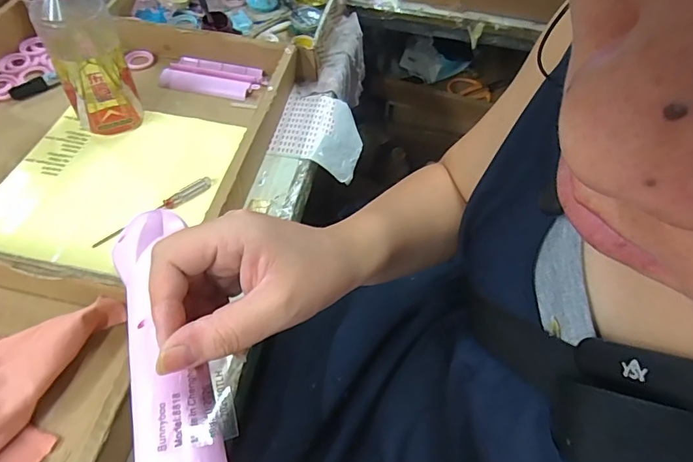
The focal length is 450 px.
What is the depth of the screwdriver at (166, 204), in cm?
44.3
